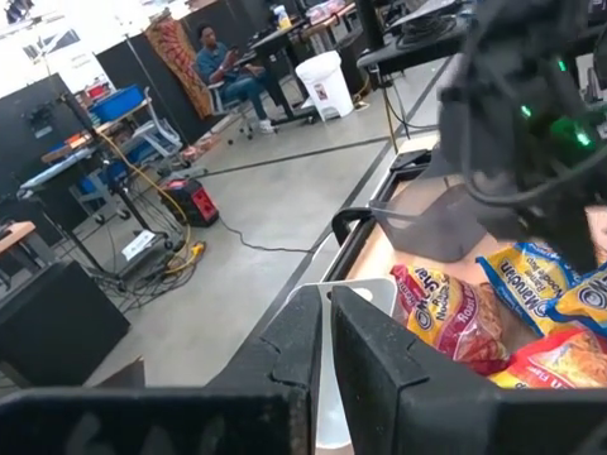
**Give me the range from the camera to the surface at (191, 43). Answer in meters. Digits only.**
5.346

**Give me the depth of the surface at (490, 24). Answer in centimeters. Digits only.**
32.3

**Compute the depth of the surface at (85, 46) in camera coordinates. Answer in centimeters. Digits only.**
491.0

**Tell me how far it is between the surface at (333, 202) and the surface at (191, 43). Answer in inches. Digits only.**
141.9

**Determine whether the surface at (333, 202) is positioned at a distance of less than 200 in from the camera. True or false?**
True

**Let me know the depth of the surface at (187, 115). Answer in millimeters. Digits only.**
5641

